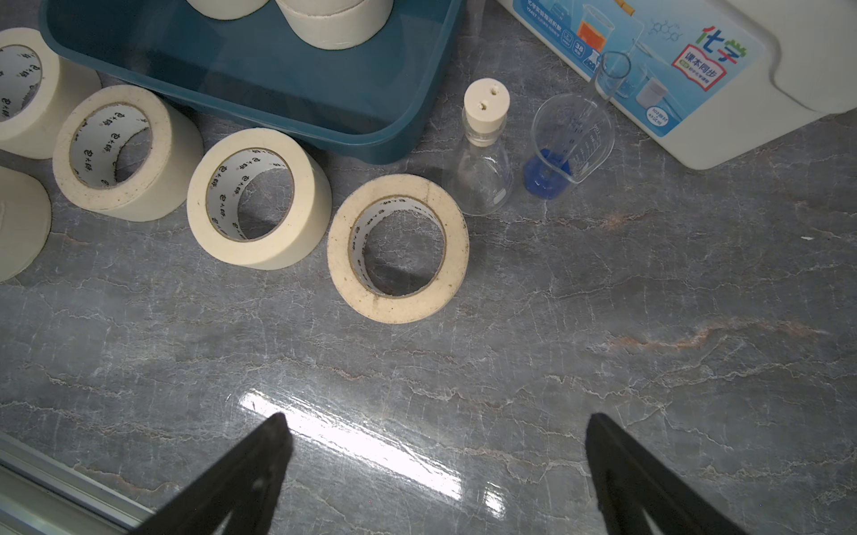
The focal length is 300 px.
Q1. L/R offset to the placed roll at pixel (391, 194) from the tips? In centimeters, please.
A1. The left/right gap between the gripper fingers and the placed roll at pixel (391, 194) measures 4.0 centimeters left.

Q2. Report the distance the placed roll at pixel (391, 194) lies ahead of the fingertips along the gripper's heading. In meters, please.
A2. Ignoring sideways offset, the placed roll at pixel (391, 194) is ahead of the fingertips along the gripper's pointing direction by 0.188 meters.

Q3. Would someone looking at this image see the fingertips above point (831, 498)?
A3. Yes.

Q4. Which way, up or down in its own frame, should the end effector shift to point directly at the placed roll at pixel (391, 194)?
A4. In gripper coordinates, the vertical direction toward the placed roll at pixel (391, 194) is up.

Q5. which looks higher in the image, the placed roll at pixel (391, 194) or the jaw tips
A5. The placed roll at pixel (391, 194) is higher in the image.

